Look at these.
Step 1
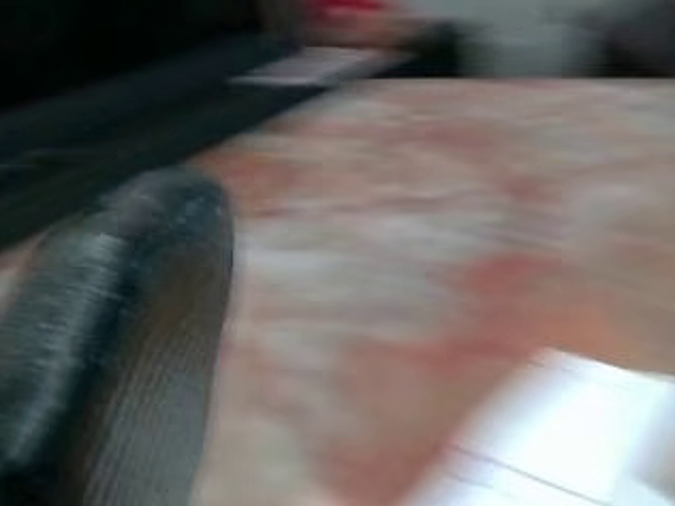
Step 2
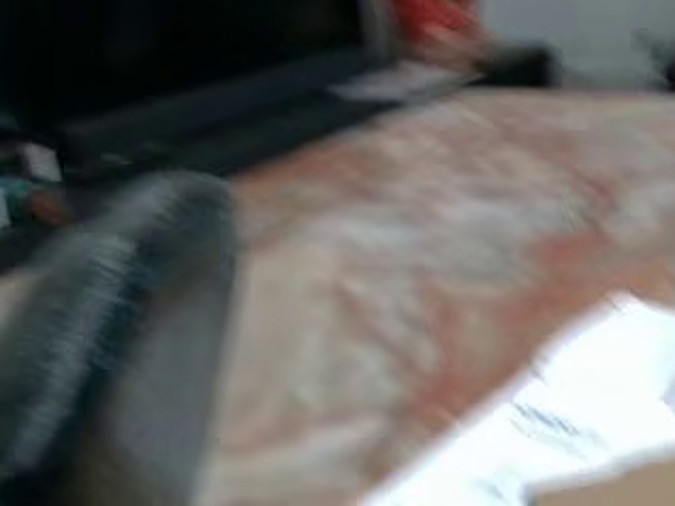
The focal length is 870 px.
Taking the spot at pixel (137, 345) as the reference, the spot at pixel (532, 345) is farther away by 0.365 m.
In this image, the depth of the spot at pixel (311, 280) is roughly 0.555 m.
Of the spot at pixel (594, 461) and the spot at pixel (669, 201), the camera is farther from the spot at pixel (669, 201).
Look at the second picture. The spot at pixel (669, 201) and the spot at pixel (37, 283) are 0.581 m apart.
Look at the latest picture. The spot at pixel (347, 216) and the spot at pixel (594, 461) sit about 0.390 m from each other.
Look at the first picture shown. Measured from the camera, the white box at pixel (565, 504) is 0.266 m away.
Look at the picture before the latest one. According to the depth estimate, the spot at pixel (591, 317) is 0.424 m from the camera.
